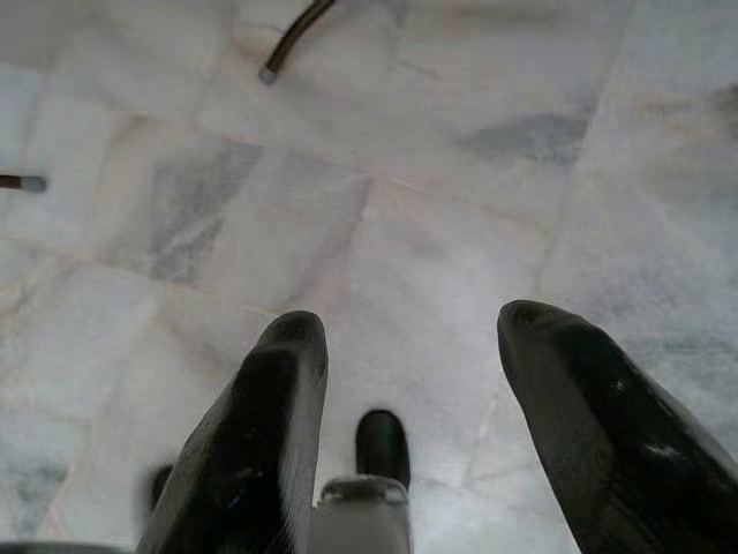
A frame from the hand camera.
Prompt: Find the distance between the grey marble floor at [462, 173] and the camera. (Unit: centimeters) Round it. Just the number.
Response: 71

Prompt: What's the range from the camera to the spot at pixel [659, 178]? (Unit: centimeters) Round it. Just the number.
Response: 70

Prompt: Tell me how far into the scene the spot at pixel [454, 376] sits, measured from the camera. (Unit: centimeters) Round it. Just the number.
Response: 66

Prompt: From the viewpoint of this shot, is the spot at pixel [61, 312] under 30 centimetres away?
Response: no

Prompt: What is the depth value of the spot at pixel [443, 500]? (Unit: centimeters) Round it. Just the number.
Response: 63

